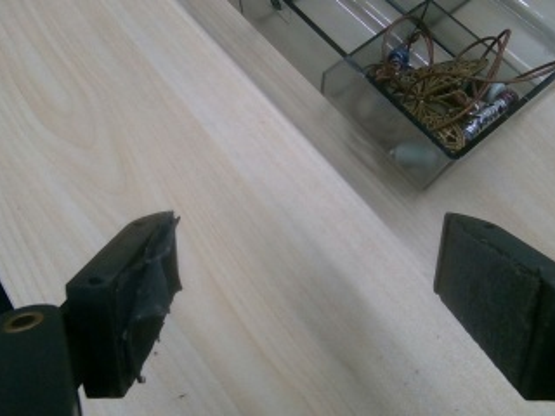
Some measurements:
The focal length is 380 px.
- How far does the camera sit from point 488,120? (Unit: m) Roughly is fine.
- Around 0.14 m.
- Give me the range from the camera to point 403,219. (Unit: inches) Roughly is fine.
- Around 6 in.
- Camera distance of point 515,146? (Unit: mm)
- Around 169 mm.
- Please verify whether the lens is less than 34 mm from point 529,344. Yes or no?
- No.
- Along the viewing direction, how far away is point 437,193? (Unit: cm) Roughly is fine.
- Around 16 cm.
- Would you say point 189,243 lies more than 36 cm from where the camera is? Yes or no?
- No.
